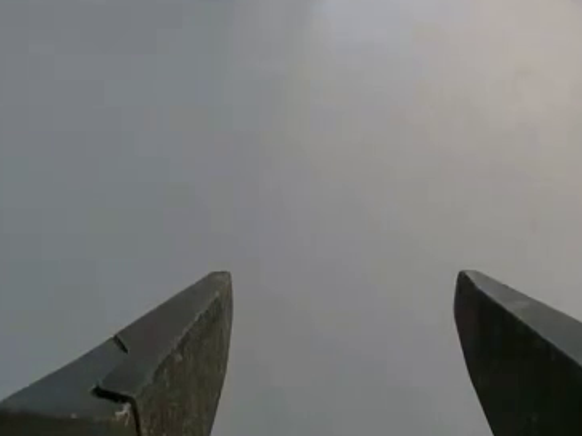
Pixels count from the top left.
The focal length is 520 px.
Camera distance of point (x=437, y=417), in inches? Approximately 8.3 inches.
quick q: point (x=59, y=245) farther from cam than point (x=424, y=166)? True or false? False.
What is the distance between the camera and point (x=410, y=401), in inches? Approximately 8.4 inches.
For point (x=440, y=401) and point (x=40, y=141), whose distance to the camera is larger? Point (x=40, y=141).
Please compute the straight-line distance between point (x=440, y=401) and point (x=437, y=417). I need it in inches. Approximately 0.3 inches.
